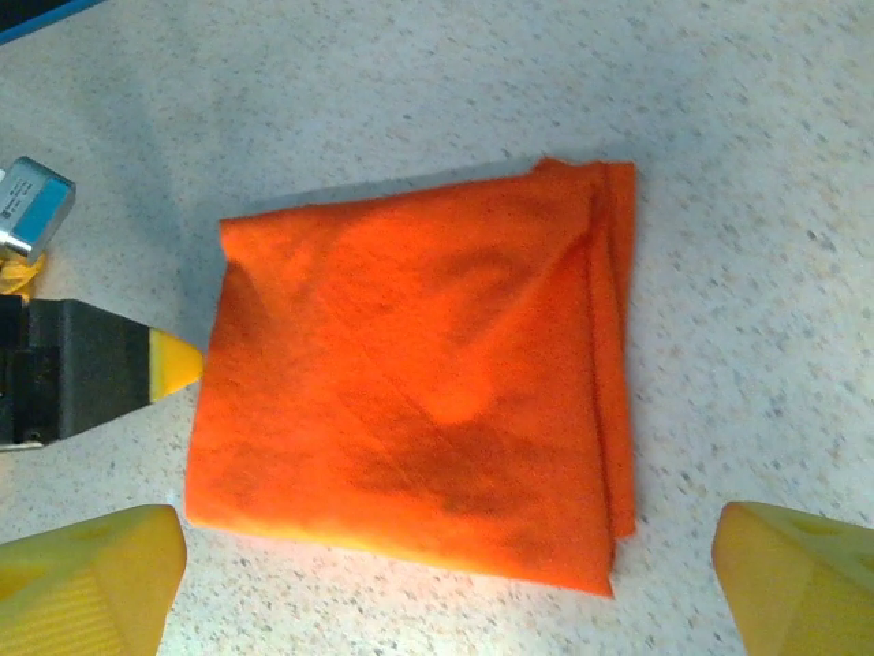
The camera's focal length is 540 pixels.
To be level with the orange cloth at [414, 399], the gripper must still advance 0.14m.
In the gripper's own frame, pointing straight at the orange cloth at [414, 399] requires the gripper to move down.
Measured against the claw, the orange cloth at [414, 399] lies left.
